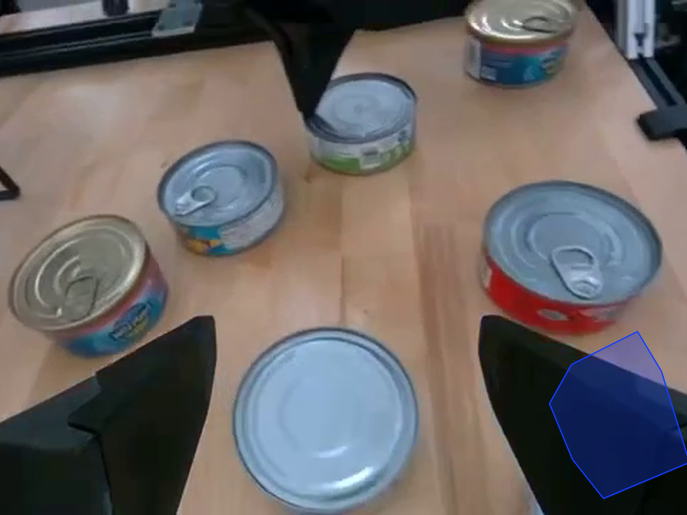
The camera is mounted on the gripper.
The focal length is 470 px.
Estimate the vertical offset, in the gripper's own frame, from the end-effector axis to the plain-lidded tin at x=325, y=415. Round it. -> 8 cm down.
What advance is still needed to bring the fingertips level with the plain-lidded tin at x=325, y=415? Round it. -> Approximately 8 cm.
